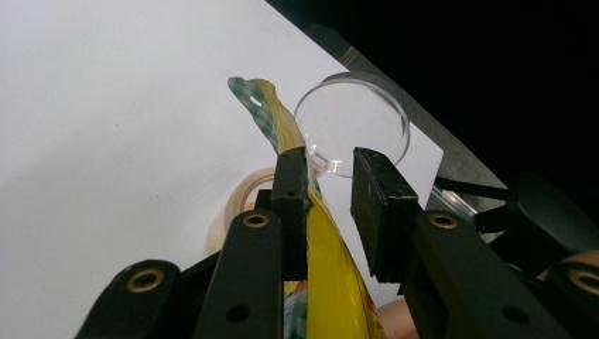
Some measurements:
- Say how far pixel 146,216 is from pixel 79,324. Report lengths in m. Roughly is fine.
- 0.09 m.
- More than 0.1 m between the camera and pixel 103,221?
- Yes.
- Which has the larger distance to the camera, pixel 79,324 or pixel 191,191?
- Pixel 191,191.
- Where along the depth axis is pixel 245,119, counting from the camera? Report lengths in m. Roughly is fine.
- 0.35 m.
